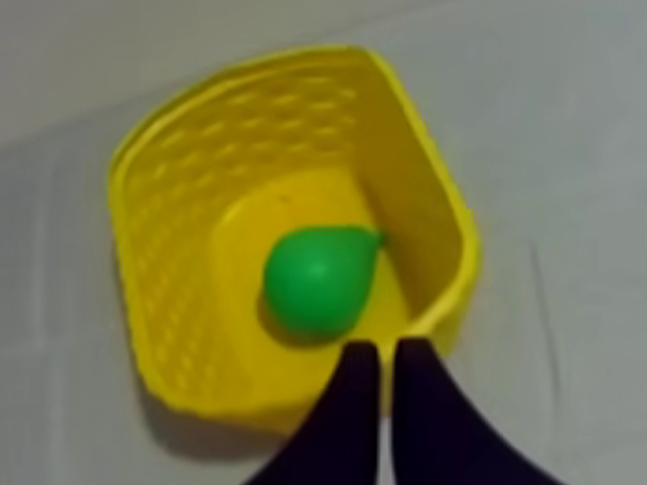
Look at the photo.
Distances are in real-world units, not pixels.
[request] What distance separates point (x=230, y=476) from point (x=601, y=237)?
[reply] 29.6 cm
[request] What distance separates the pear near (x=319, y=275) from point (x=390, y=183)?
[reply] 9.0 cm
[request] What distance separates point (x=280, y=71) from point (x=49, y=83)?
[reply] 27.0 cm
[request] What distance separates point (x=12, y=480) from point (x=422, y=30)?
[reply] 50.5 cm
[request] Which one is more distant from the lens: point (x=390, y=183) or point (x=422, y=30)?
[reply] Point (x=422, y=30) is the more distant one.
